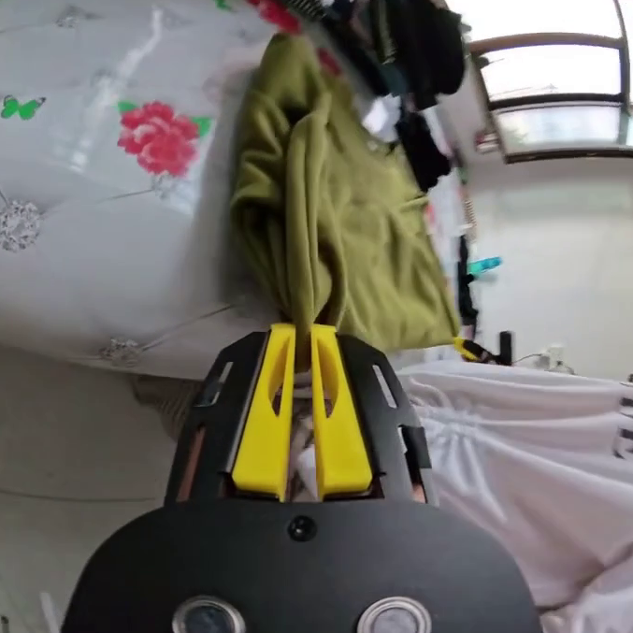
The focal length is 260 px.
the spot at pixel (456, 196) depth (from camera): 1461 mm.
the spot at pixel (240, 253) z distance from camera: 218 mm.
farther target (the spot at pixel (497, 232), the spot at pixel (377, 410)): The spot at pixel (497, 232).
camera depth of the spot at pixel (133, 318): 153 mm.
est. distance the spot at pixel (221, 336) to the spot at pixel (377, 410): 163 mm.
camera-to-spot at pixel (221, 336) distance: 209 mm.
